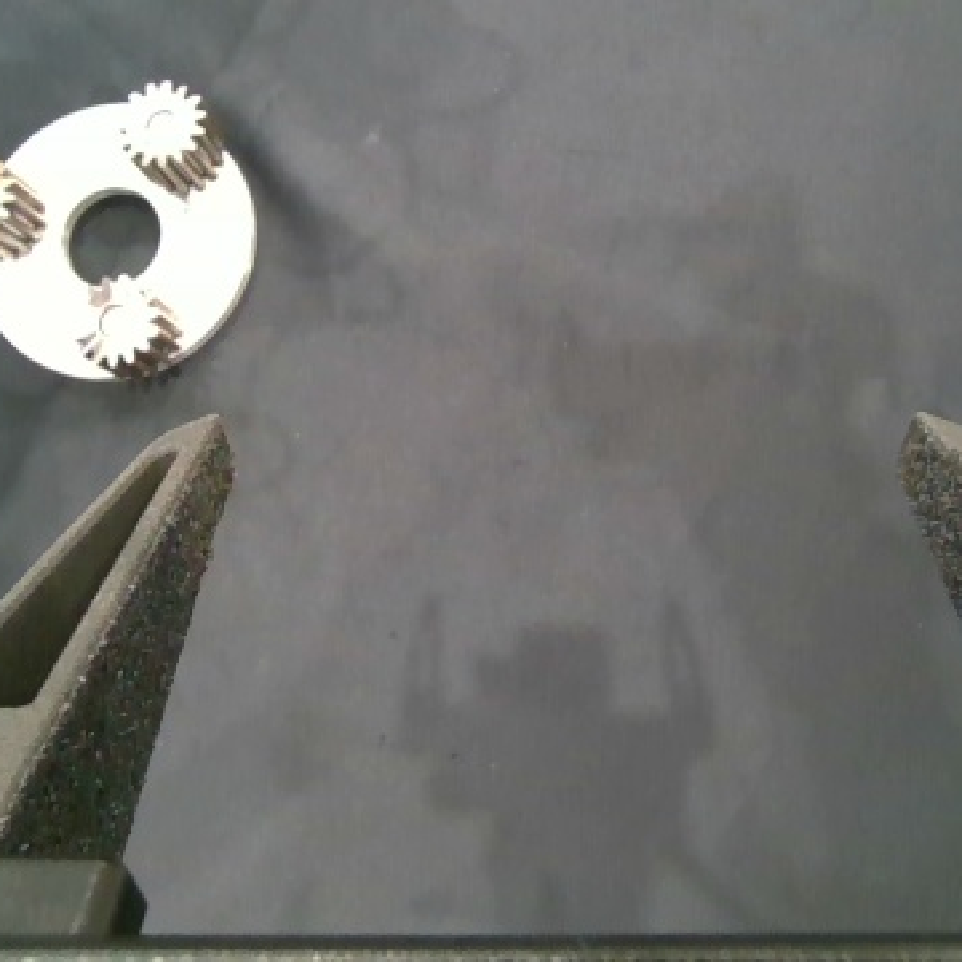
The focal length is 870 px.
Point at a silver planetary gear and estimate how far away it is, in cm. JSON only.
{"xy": [132, 343], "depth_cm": 39.0}
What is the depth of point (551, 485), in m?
0.389
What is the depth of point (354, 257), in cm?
41.0
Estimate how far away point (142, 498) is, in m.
0.106
